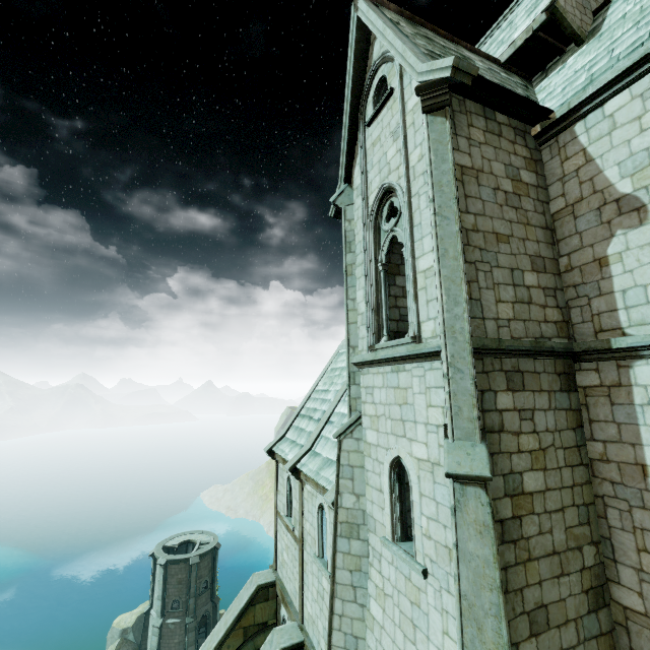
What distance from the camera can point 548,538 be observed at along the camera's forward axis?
5762mm

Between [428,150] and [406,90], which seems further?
[406,90]

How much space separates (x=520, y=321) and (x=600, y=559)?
474 centimetres

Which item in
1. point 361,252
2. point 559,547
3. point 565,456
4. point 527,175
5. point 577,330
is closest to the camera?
point 559,547

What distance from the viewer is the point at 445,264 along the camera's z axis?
6066 millimetres

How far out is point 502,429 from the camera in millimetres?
5789

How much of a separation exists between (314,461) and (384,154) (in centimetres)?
1053

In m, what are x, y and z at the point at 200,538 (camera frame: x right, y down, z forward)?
(-14.95, 25.70, 39.06)

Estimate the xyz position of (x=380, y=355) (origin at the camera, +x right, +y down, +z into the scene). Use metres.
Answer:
(1.33, 0.74, 7.79)

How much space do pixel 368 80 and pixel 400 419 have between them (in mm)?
9509

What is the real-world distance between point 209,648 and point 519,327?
18.1 m

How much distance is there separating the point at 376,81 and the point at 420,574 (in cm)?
1204

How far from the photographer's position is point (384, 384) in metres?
7.95

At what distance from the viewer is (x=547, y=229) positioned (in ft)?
24.2

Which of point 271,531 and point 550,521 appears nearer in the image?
point 550,521

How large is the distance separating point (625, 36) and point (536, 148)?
12.8 feet

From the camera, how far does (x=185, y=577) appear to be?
34625 millimetres

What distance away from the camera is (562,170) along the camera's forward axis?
24.1ft

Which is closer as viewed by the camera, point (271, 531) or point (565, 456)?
point (565, 456)

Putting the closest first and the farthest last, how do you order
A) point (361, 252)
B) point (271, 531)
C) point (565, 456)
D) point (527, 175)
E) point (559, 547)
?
point (559, 547), point (565, 456), point (527, 175), point (361, 252), point (271, 531)

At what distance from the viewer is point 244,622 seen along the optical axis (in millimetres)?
14609

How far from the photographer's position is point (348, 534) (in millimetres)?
8438

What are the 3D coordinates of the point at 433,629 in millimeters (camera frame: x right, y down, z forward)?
(2003, 5634, 6020)
